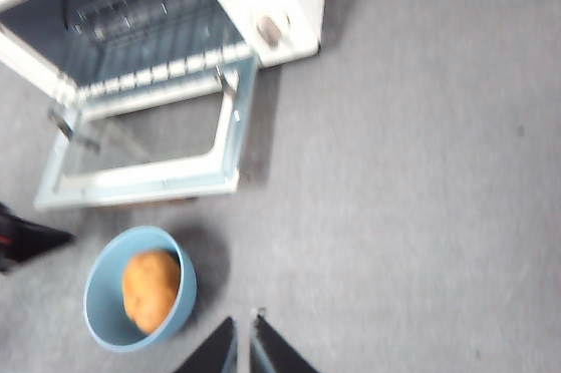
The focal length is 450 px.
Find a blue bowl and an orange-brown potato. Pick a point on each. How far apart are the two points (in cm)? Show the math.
Blue bowl: pixel (115, 333), depth ≈ 44.8 cm
Orange-brown potato: pixel (152, 273), depth ≈ 42.9 cm
Offset in the image plane ≈ 7.3 cm
Depth offset = 44.8 - 42.9 = 1.9 cm
Straight-line distance = √(offset in the image plane² + depth offset²) = √(7.3² + 1.9²) = 7.5 cm
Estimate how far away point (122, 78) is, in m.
0.562
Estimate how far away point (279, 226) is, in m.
0.447
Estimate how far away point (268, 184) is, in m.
0.470
